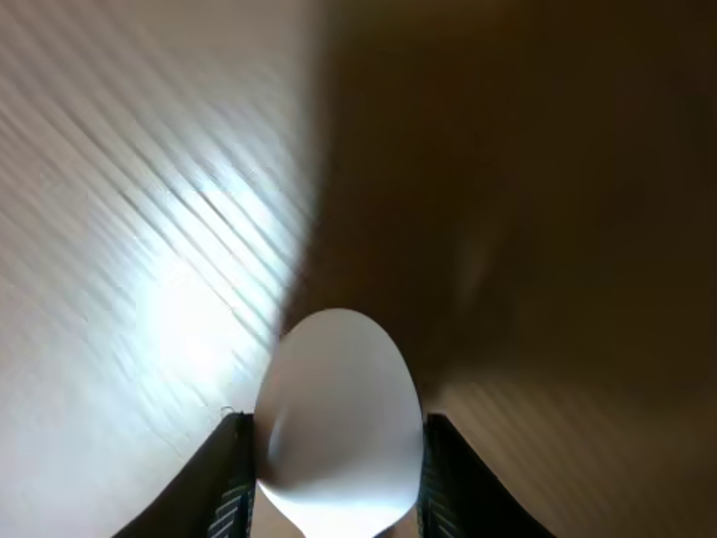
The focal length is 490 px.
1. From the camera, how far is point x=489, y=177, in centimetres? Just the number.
9
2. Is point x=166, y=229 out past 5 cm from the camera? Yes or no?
yes
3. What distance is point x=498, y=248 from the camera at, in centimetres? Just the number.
10
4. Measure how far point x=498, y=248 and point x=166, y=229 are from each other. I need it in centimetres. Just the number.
7
